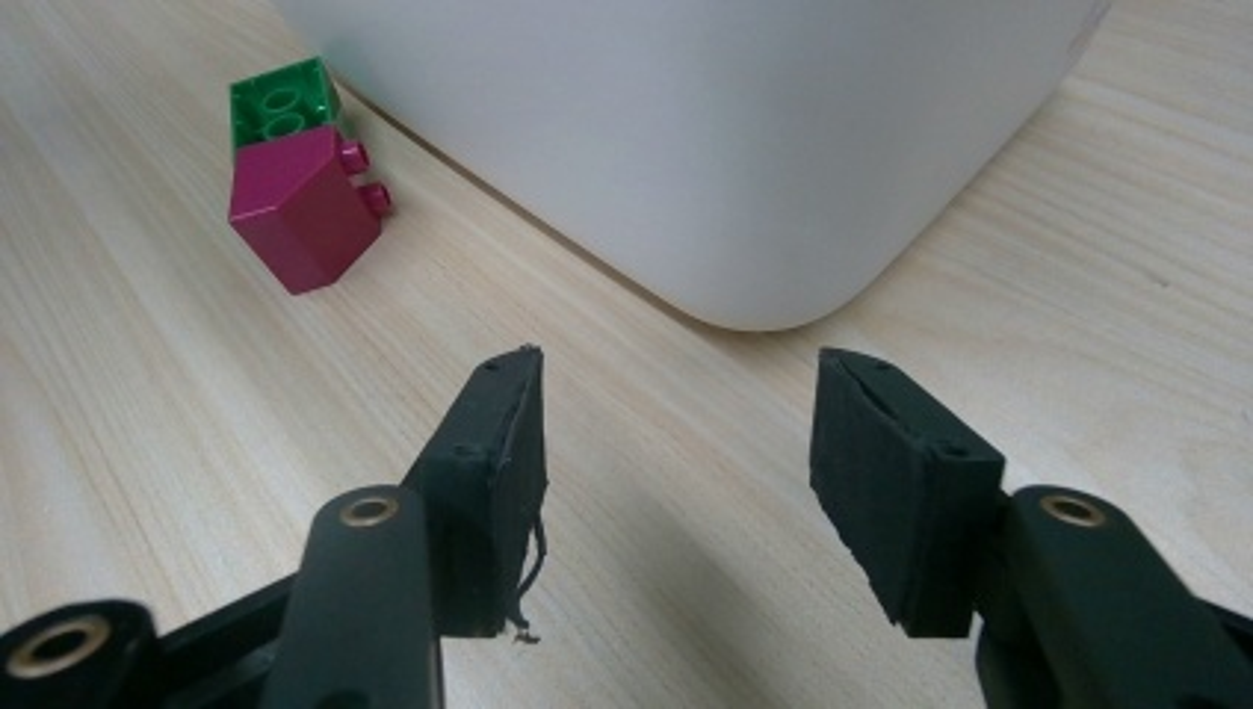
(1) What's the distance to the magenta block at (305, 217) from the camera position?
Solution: Approx. 17.6 cm.
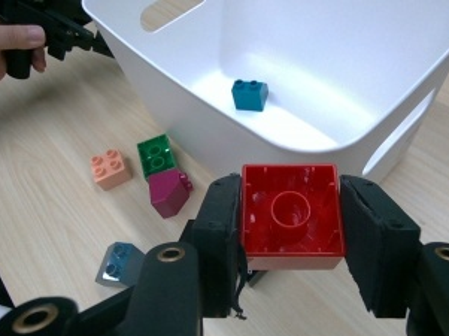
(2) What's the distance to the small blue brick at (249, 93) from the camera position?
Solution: Approx. 34.7 cm.
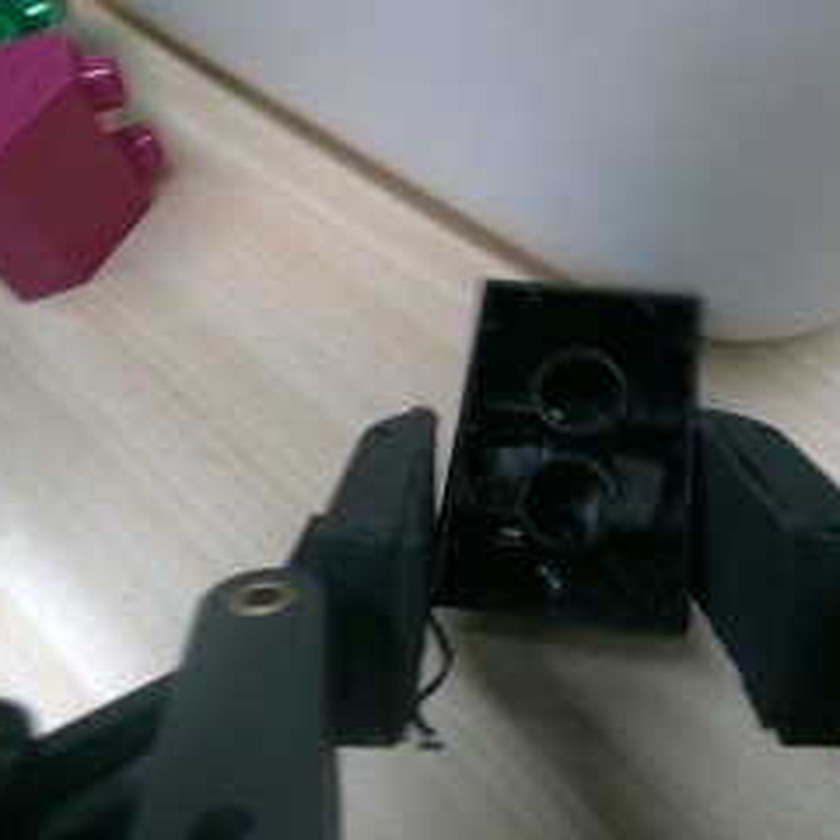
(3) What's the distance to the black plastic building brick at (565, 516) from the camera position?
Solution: Approx. 9.2 cm.
